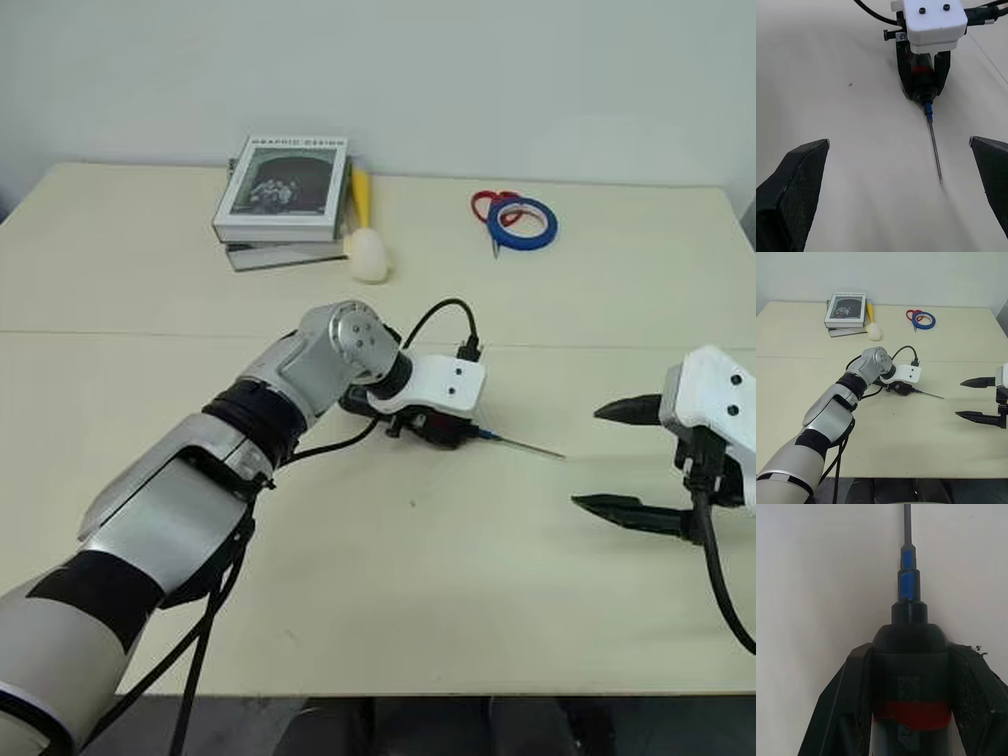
Is it the case that the electric screwdriver at pixel (910, 662) lies farther from the camera than the surface at (823, 630)?
[A] Yes
[B] No
=> [B] No
I'd like the distance from the camera to the surface at (957, 596).
[A] 4.5 cm
[B] 9.4 cm
[C] 3.1 cm
[D] 6.5 cm
=> [B] 9.4 cm
Camera distance of the surface at (772, 700)?
[A] 3.8 cm
[B] 6.9 cm
[C] 12.7 cm
=> [C] 12.7 cm
Is the separation between the surface at (893, 692) and the camera under 20 cm?
[A] No
[B] Yes
=> [B] Yes
Give me the range from the camera to the surface at (877, 653).
[A] 8.4 cm
[B] 12.4 cm
=> [A] 8.4 cm
what is distance of the surface at (944, 603) to the camera
[A] 9.4 cm
[B] 4.7 cm
=> [A] 9.4 cm
